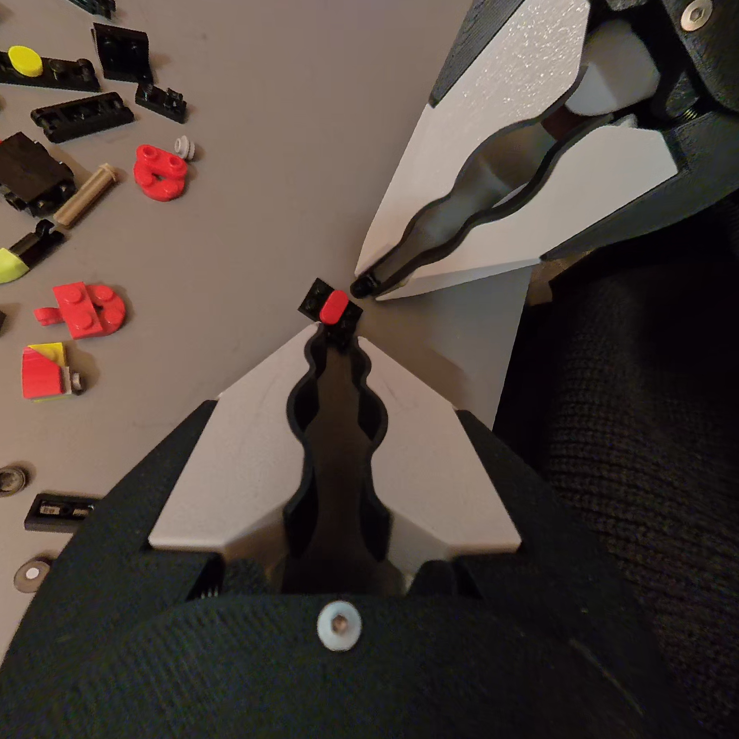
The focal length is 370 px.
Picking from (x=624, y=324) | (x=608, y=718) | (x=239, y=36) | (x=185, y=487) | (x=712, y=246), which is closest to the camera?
(x=608, y=718)

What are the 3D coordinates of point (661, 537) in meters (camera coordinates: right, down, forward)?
(0.101, 0.059, 0.137)

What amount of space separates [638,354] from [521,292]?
69mm

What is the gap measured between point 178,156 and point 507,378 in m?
0.192

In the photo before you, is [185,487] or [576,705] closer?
[576,705]

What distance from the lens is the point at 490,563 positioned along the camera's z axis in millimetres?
63

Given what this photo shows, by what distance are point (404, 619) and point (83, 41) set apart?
196mm

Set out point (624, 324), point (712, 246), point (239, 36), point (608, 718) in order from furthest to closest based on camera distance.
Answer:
1. point (712, 246)
2. point (624, 324)
3. point (239, 36)
4. point (608, 718)

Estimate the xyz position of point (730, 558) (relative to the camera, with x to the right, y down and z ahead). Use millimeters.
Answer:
(120, 64, 134)

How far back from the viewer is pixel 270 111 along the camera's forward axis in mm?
160

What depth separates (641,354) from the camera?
0.186m

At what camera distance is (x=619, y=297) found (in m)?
0.211

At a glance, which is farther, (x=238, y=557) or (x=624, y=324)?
(x=624, y=324)

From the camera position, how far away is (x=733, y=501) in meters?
0.142

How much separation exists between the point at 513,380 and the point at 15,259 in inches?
8.57

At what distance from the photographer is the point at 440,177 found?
0.126 meters

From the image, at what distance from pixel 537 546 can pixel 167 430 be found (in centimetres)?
10.8

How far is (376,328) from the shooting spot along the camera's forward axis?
0.554 feet

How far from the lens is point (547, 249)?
13.1 cm

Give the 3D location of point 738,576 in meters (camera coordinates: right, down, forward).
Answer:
(0.121, 0.068, 0.131)

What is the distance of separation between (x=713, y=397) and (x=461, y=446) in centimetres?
14.7

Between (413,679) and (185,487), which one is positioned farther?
(185,487)

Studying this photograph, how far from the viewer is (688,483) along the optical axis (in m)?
0.146
